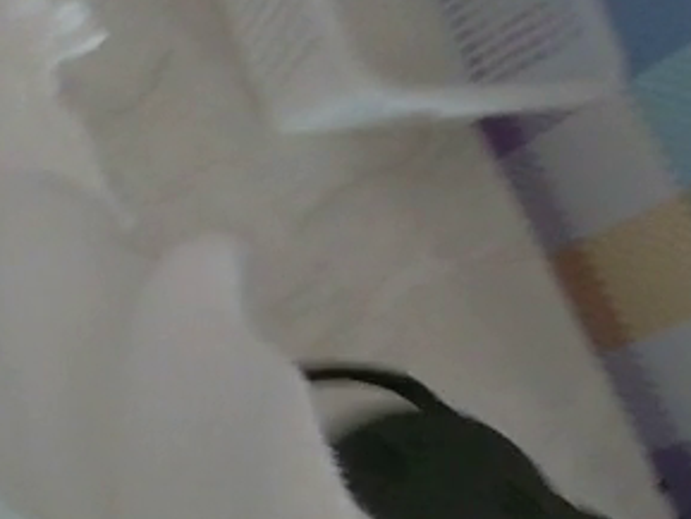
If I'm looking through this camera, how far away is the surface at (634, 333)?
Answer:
Around 29.4 in.
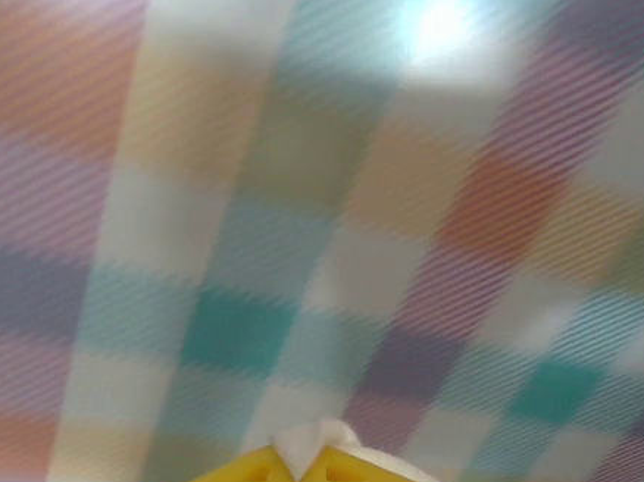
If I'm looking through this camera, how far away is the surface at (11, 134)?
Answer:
Around 14.9 in.
